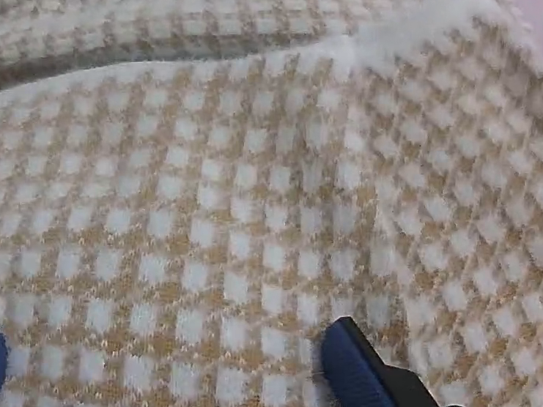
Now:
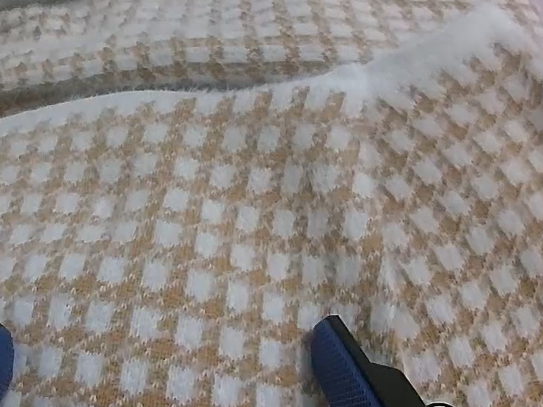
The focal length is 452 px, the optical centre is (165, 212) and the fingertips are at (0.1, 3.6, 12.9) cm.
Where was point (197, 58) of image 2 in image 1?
[194, 31]
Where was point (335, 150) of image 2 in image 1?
[326, 109]
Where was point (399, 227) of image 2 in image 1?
[389, 182]
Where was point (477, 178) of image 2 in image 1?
[461, 137]
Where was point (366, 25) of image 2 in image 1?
[352, 2]
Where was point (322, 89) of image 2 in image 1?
[312, 56]
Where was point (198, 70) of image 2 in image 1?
[195, 42]
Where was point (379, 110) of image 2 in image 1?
[366, 76]
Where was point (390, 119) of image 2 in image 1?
[377, 85]
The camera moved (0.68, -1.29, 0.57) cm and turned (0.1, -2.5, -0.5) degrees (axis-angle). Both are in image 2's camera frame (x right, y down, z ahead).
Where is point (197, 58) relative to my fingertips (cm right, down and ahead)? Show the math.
Same point in image 1: (194, 31)
Lens distortion: too large to triangulate
Depth ≈ 15.1 cm
Right of the camera ≈ 1.1 cm
Down from the camera ≈ -5.4 cm
Offset = (right, down, depth) − fingertips = (1.1, -5.4, 15.1) − (0.1, 3.6, 12.9) = (1.0, -9.0, 2.2) cm
Between the fingers? no
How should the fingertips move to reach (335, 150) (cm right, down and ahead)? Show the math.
Same point in image 1: (326, 109)
Lens distortion: too large to triangulate
Depth ≈ 12.6 cm
Right of the camera ≈ 5.0 cm
Down from the camera ≈ -1.8 cm
Offset = (right, down, depth) − fingertips = (5.0, -1.8, 12.6) − (0.1, 3.6, 12.9) = (4.9, -5.4, -0.3) cm
Between the fingers? no
